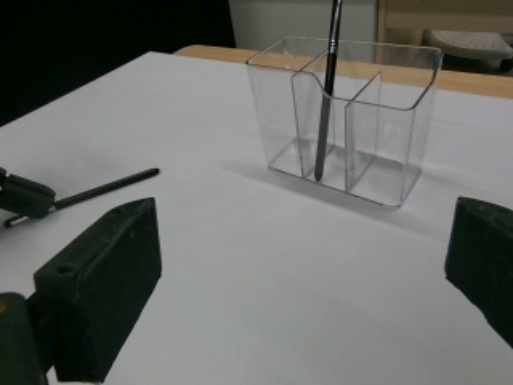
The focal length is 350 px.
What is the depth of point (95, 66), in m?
1.301
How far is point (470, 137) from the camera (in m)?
0.318
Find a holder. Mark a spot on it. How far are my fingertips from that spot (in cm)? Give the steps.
Where the fingertips would meet: pixel (299, 212), depth ≈ 11.2 cm
Holder: pixel (375, 172), depth ≈ 25.2 cm
Ahead = object depth - fingertip depth = 25.2 - 11.2 = 14.0 cm
Right of the fingertips ≈ 6.6 cm
Down from the fingertips ≈ -2.1 cm
Distance = √(ahead² + right² + down²) = √(14.0² + 6.6² + (-2.1)²) = 15.6 cm
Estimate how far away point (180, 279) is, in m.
0.246
